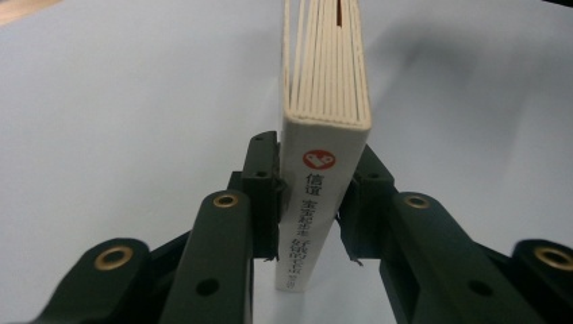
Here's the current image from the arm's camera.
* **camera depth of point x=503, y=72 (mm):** 277
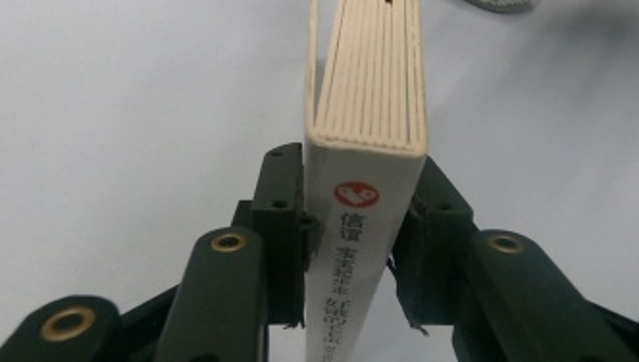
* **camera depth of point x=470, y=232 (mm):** 83
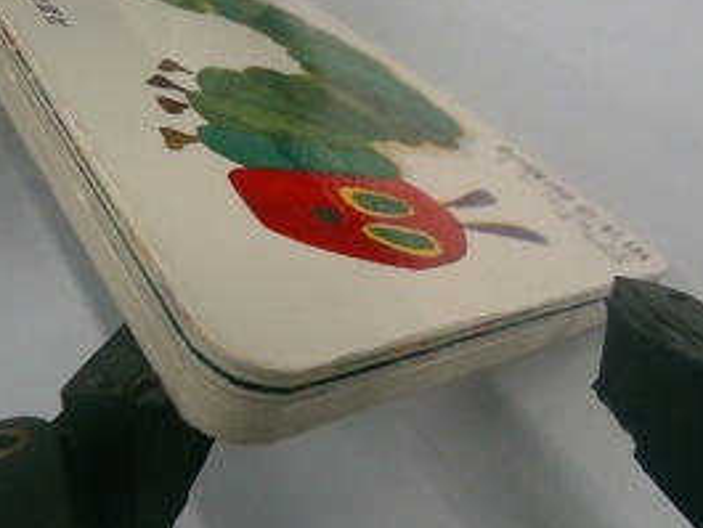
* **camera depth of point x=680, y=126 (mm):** 172
